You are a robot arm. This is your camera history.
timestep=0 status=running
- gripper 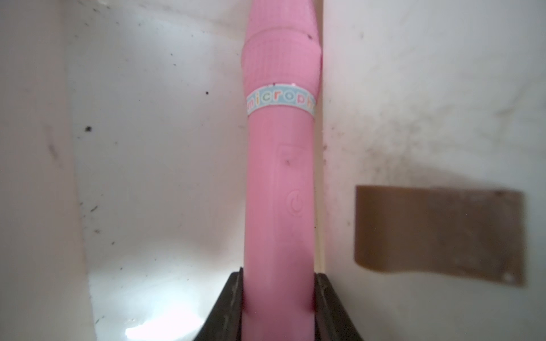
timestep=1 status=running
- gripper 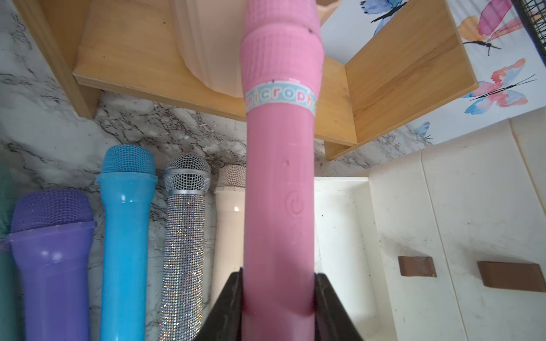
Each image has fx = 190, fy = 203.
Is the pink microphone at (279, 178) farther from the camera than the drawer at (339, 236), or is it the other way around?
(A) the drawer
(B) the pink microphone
A

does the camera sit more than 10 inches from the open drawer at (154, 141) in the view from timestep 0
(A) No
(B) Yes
A

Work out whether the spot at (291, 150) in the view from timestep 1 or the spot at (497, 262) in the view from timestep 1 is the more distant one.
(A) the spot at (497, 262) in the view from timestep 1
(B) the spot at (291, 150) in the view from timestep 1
A

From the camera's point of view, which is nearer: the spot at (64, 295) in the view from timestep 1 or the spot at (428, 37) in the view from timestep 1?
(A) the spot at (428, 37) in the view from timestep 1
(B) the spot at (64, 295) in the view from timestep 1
B

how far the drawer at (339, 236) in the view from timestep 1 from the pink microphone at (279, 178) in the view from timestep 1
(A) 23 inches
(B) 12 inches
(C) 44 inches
B

